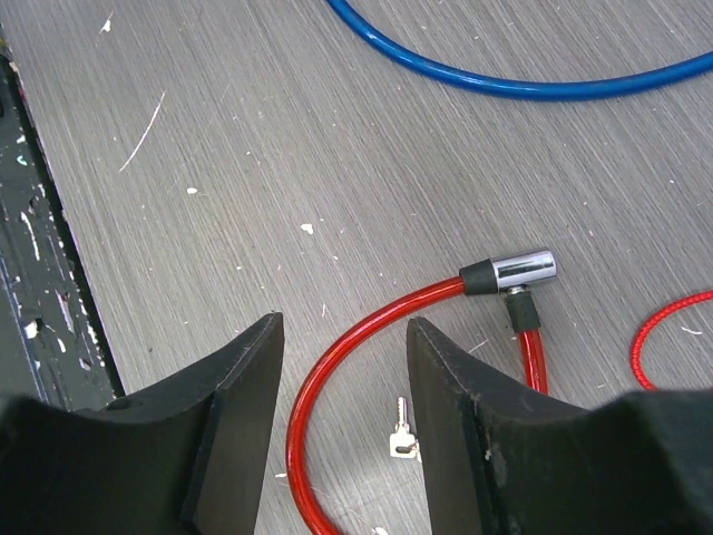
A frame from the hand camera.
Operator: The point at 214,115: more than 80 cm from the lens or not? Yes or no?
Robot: No.
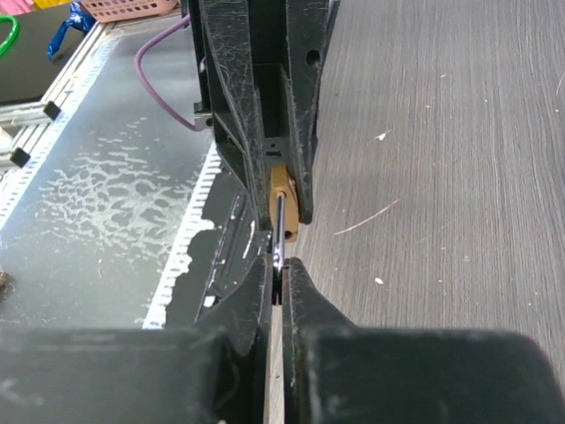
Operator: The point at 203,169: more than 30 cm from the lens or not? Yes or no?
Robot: Yes.
